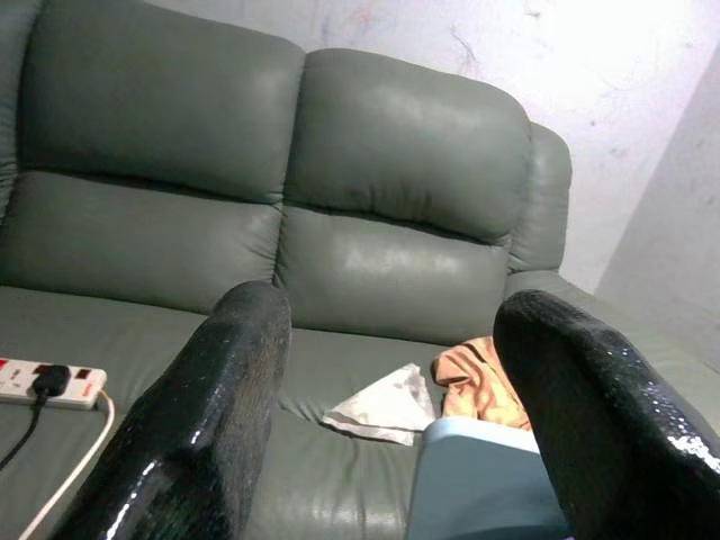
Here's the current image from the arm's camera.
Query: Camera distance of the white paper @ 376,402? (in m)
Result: around 0.73m
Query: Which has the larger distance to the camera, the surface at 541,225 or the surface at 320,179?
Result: the surface at 541,225
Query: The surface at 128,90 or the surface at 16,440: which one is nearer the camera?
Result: the surface at 16,440
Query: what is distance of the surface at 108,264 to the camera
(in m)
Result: around 0.84m
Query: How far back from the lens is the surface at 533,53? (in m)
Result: around 1.14m
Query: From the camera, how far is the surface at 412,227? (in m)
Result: around 0.96m
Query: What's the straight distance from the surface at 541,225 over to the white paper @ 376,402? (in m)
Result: around 0.59m
